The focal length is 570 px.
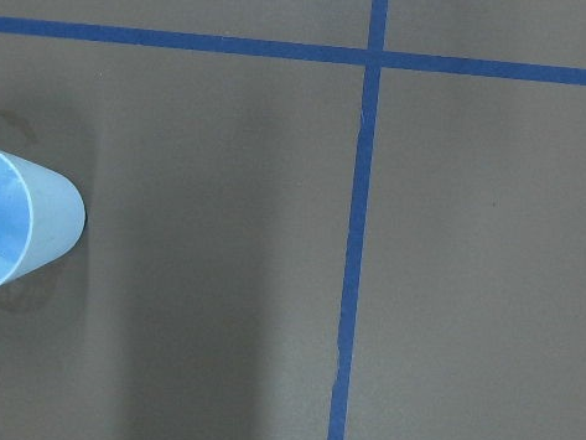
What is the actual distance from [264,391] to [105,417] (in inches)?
4.01

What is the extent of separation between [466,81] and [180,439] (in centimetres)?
28.7

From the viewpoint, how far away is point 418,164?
351 millimetres

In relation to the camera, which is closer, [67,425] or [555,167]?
[555,167]

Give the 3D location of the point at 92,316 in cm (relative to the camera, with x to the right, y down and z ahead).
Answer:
(-12.6, 6.1, 36.9)

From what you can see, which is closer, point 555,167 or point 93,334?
point 555,167

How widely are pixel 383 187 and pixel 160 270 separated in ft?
0.49

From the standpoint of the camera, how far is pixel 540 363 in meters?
0.35

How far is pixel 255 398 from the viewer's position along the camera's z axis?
363 millimetres

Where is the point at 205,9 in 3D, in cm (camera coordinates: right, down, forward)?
(-5.5, -13.1, 35.7)

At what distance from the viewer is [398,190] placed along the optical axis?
353mm

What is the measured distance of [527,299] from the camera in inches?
13.76

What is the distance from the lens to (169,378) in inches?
14.42

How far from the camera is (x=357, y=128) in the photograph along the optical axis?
35.3 centimetres

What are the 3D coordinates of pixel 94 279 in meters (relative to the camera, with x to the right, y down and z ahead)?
(-0.124, 0.037, 0.368)

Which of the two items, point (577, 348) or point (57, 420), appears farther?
point (57, 420)

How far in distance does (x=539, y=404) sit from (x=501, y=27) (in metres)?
0.23

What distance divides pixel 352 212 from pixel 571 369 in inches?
6.61

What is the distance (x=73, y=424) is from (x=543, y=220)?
0.32 m

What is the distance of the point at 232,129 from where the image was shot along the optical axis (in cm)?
35.8

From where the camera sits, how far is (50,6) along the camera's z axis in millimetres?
364
